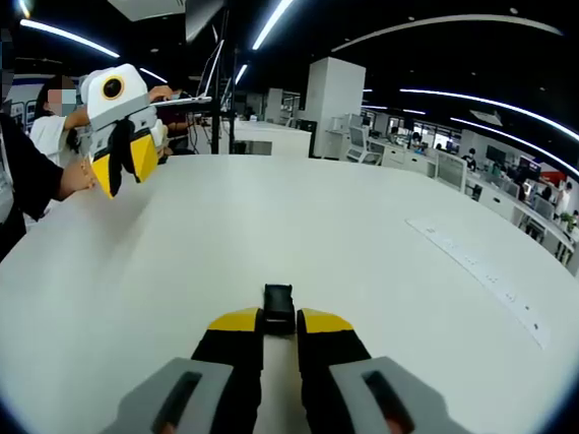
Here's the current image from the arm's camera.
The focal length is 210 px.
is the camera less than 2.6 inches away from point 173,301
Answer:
No
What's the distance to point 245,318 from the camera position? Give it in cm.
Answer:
9.5 centimetres
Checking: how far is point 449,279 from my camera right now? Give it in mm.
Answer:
178 millimetres
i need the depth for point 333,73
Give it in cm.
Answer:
412.6 centimetres
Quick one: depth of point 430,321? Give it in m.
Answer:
0.129 metres
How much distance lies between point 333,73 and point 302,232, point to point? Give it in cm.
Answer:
524.3 centimetres
